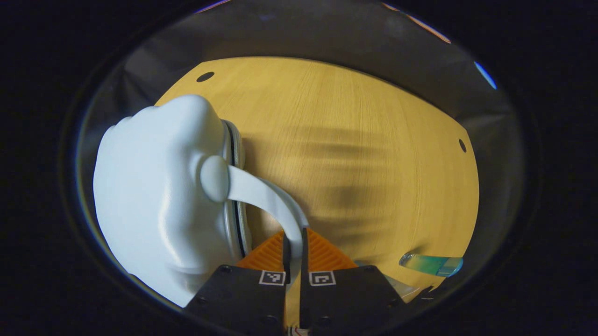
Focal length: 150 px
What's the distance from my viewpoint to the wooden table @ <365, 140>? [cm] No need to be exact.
23 cm.
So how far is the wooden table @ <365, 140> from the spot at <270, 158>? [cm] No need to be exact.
16 cm.
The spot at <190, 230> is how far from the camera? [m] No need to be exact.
0.08 m.
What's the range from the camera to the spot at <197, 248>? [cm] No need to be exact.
8 cm.
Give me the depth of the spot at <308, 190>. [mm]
205 mm.
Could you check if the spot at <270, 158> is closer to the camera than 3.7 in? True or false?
False.
